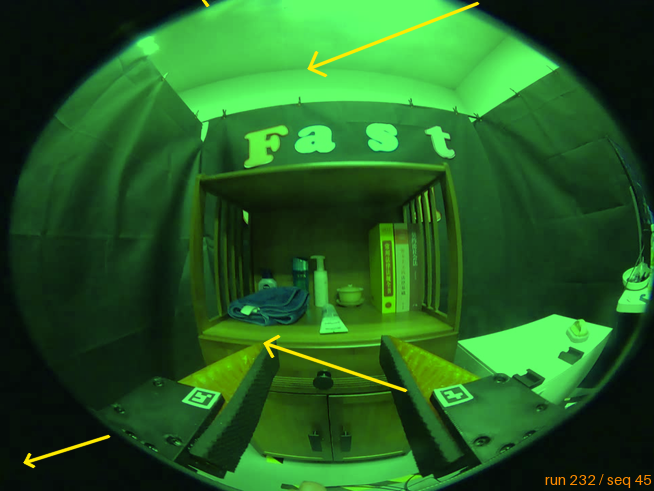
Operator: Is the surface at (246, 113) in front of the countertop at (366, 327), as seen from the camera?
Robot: no
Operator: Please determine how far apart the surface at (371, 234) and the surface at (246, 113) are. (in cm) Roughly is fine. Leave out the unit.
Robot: 154
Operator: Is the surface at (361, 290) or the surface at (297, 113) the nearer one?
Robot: surface at (361, 290)
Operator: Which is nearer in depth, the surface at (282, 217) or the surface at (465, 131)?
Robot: surface at (282, 217)
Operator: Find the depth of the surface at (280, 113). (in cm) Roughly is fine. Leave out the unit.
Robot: 138
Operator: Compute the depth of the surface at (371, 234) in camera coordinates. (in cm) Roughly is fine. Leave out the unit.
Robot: 74
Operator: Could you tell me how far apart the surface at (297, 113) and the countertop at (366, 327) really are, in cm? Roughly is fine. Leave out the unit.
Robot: 164
